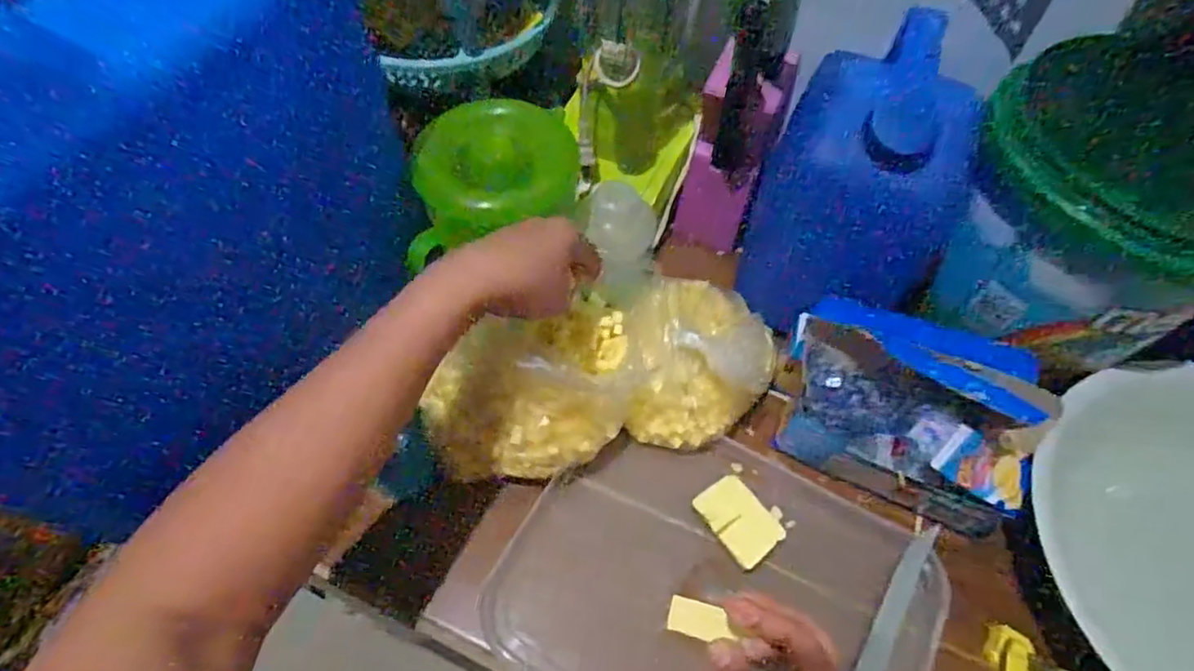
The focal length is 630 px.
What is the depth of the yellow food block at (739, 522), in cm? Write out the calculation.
Opposite edges: (708, 486), (768, 554)
Actual size: about 7.4 cm
Size in the image = sqrt((768 - 708)^2 + (554 - 486)^2) = 91 px
Depth = focal length * actual size / size in the image = 630 * 7.4 / 91 = 51.2 cm
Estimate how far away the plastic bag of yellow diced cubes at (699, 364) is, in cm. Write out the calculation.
Opposite edges: (697, 279), (697, 448)
Actual size: about 14.5 cm
Size in the image = 448 - 279 = 169 px
Depth = focal length * actual size / size in the image = 630 * 14.5 / 169 = 54.1 cm
